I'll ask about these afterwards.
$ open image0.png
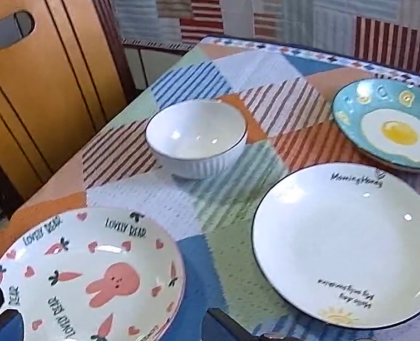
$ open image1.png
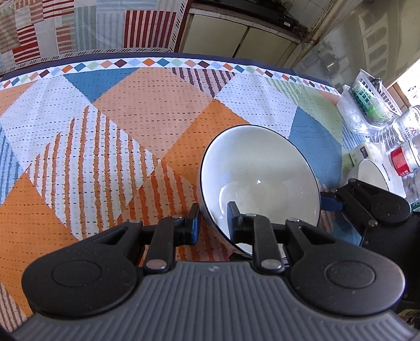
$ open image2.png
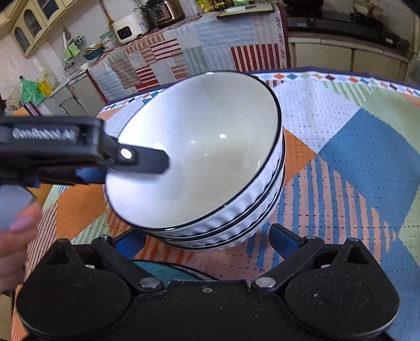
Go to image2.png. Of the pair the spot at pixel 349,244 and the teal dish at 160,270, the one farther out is the teal dish at 160,270.
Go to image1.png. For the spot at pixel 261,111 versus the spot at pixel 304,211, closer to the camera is the spot at pixel 304,211.
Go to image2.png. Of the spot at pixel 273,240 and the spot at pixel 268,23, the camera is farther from the spot at pixel 268,23.
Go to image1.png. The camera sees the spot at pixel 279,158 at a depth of 7.1 inches.
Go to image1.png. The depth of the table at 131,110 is 8.5 inches.
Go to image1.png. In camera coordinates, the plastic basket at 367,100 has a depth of 11.7 inches.
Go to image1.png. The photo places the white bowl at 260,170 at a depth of 7.1 inches.
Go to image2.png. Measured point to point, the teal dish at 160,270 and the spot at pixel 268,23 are 40.2 inches apart.
